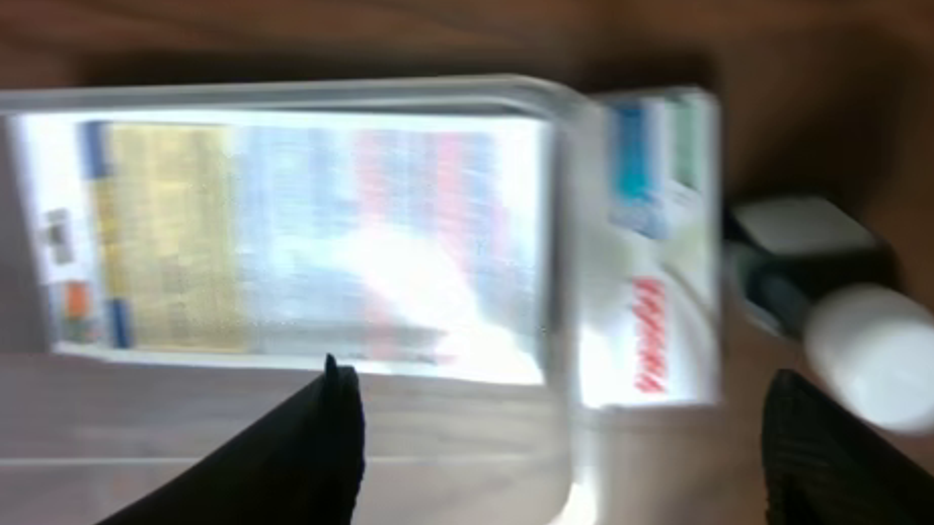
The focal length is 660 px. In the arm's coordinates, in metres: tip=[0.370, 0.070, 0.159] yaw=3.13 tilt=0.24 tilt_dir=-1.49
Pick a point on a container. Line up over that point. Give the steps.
Container: at (61, 434)
Where the gripper would land: (573, 202)
Error right in the picture ~ -0.234 m
Error up in the picture ~ -0.118 m
Picture right, in the arm's axes = (cos(yaw), sin(yaw)) = (cos(3.13), sin(3.13)) = (-1.000, 0.012)
Picture up, in the arm's axes = (-sin(yaw), cos(yaw)) = (-0.012, -1.000)
Move = error right * picture right + error up * picture up = -0.234 * (-1.000, 0.012) + (-0.118) * (-0.012, -1.000) = (0.235, 0.115) m
Goal = tip + move = (0.370, 0.070) + (0.235, 0.115) = (0.605, 0.185) m
Length of the move = sqrt(0.235**2 + 0.115**2) = 0.262 m
Lined up to begin with (within 0.02 m)? 0.262 >= 0.02, so no
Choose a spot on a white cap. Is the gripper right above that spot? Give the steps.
White cap: at (888, 357)
Where the gripper would land: (573, 202)
Error right in the picture ~ 0.077 m
Error up in the picture ~ -0.019 m
Picture right, in the arm's axes = (cos(yaw), sin(yaw)) = (cos(3.13), sin(3.13)) = (-1.000, 0.012)
Picture up, in the arm's axes = (-sin(yaw), cos(yaw)) = (-0.012, -1.000)
Move = error right * picture right + error up * picture up = 0.077 * (-1.000, 0.012) + (-0.019) * (-0.012, -1.000) = (-0.077, 0.020) m
Goal = tip + move = (0.370, 0.070) + (-0.077, 0.020) = (0.293, 0.090) m
Length of the move = sqrt((-0.077)**2 + 0.020**2) = 0.080 m
Lined up (within 0.02 m)? 0.080 >= 0.02, so no
